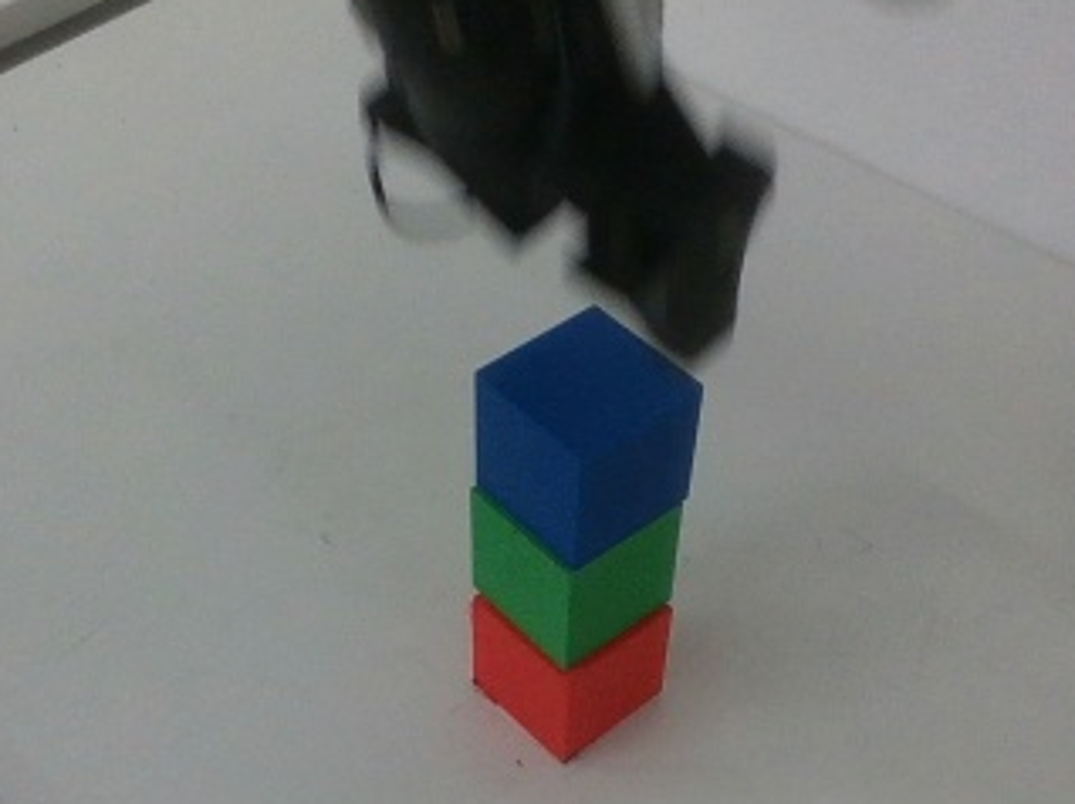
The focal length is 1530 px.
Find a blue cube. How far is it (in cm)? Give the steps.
Location: (583, 400)
Opposite edges: (530, 342), (645, 525)
Size in pixels = sqrt((645 - 530)^2 + (525 - 342)^2) = 216 px
Real size: about 6.7 cm
Depth = focal length * real size / size in pixels = 1530 * 6.7 / 216 = 47.5 cm
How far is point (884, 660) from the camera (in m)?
0.575
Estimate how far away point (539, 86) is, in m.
0.352
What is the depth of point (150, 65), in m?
0.842
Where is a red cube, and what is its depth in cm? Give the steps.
Location: (569, 704)
Opposite edges: (474, 676), (660, 686)
Size in pixels = sqrt((660 - 474)^2 + (686 - 676)^2) = 186 px
Real size: about 6.7 cm
Depth = focal length * real size / size in pixels = 1530 * 6.7 / 186 = 55.1 cm
